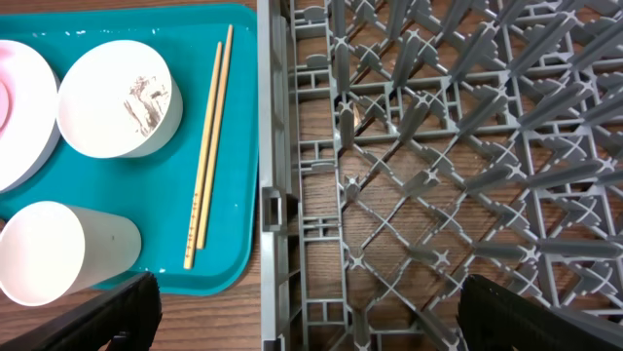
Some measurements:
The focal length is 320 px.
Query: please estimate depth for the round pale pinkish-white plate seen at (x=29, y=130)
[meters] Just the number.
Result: 0.36
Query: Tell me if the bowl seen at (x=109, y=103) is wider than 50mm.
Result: Yes.
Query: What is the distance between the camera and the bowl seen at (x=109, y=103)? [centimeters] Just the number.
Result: 33
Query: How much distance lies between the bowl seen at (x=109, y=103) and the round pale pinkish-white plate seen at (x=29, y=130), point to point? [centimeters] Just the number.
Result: 11
